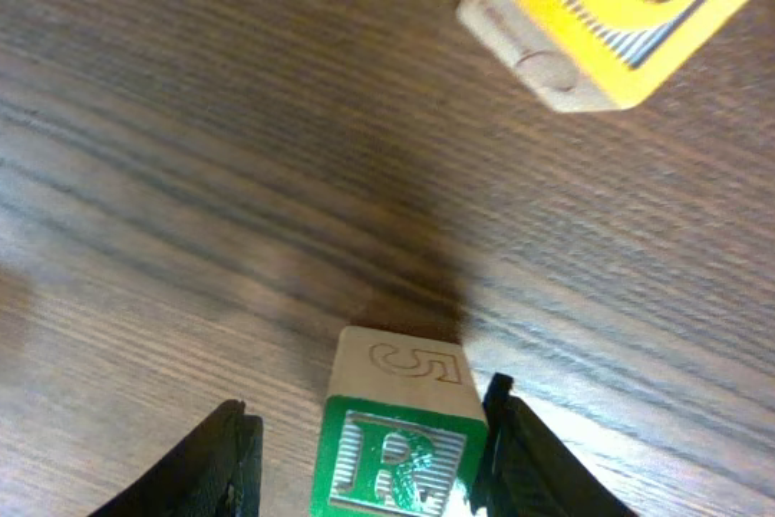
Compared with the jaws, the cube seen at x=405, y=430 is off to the right.
